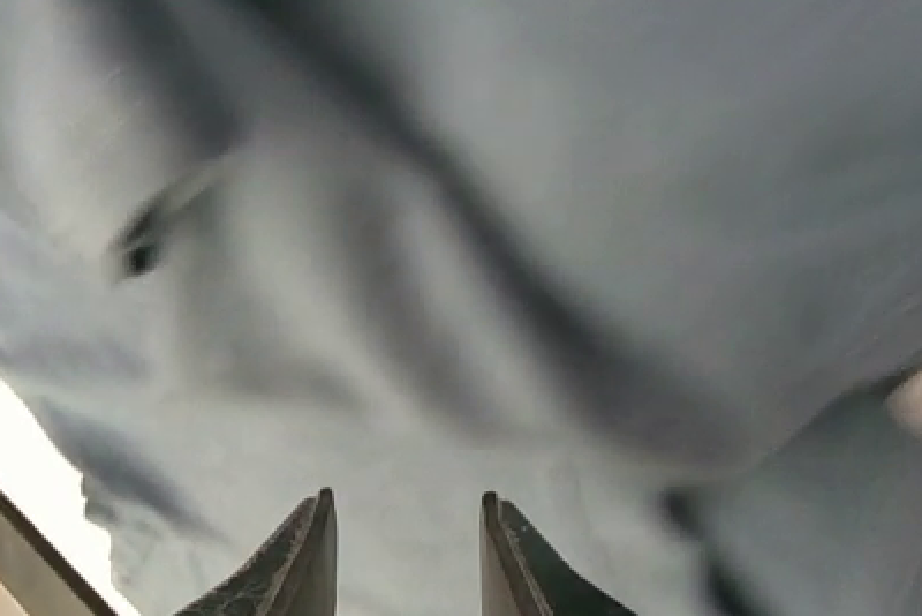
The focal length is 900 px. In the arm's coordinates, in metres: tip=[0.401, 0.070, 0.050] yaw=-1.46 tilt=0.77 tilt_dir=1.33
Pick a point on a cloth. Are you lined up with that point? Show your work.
Cloth: at (404, 176)
Where the gripper would land if lowered straight down: (555, 408)
Offset right in the picture ≈ -0.036 m
Offset up in the picture ≈ 0.038 m
Picture right, in the arm's axes = (cos(yaw), sin(yaw)) = (cos(-1.46), sin(-1.46)) = (0.111, -0.994)
Picture up, in the arm's axes = (-sin(yaw), cos(yaw)) = (0.994, 0.111)
Move = offset right * picture right + offset up * picture up = -0.036 * (0.111, -0.994) + 0.038 * (0.994, 0.111) = (0.034, 0.040) m
Goal = tip + move = (0.401, 0.070) + (0.034, 0.040) = (0.435, 0.110) m
Distance to move = sqrt(0.034^2 + 0.040^2) = 0.052 m
Lined up (within 0.02 m)? 0.052 >= 0.02, so no
